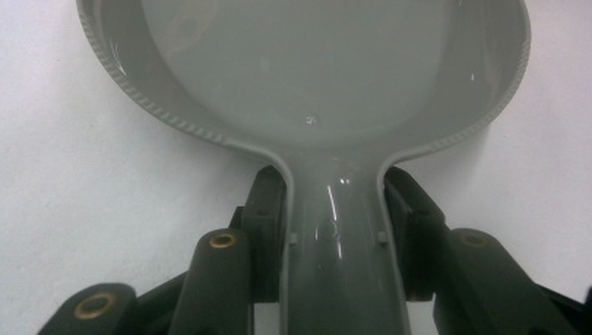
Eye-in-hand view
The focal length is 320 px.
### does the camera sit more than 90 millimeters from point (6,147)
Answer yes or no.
Yes

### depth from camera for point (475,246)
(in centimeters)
Approximately 6.6 centimeters

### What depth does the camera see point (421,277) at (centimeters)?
Approximately 7.5 centimeters

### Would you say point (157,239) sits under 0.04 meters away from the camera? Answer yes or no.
No

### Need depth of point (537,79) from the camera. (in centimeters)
Approximately 17.6 centimeters

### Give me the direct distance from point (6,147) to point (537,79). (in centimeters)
Approximately 25.4 centimeters

